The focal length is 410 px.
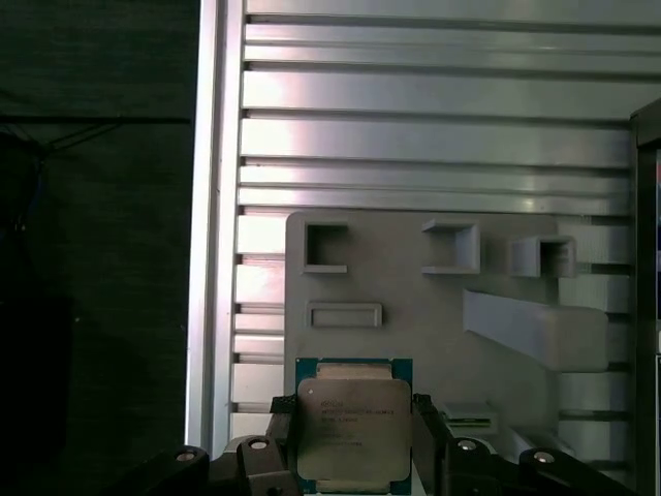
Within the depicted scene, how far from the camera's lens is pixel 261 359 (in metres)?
0.332

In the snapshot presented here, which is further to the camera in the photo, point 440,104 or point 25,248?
point 25,248

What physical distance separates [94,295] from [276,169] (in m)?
1.068

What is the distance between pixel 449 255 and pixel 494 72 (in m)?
0.157

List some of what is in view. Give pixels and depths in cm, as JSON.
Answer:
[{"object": "cpu", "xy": [353, 428], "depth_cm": 15.1}]

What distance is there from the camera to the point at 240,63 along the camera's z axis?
1.102ft

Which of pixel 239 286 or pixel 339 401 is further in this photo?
pixel 239 286

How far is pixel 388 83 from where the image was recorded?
0.336m

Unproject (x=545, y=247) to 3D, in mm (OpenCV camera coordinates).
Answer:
(161, -4, 302)

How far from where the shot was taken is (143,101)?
120.6cm

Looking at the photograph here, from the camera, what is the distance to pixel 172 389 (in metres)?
1.158

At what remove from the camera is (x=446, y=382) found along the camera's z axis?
1.057 feet

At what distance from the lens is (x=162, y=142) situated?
47.13 inches

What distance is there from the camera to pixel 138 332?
3.828ft

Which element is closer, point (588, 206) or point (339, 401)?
point (339, 401)

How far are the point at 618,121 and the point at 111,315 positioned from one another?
1236 millimetres

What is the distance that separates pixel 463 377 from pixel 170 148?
1.117 meters

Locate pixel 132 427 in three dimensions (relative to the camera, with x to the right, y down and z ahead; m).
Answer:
(-0.556, 0.497, 1.154)
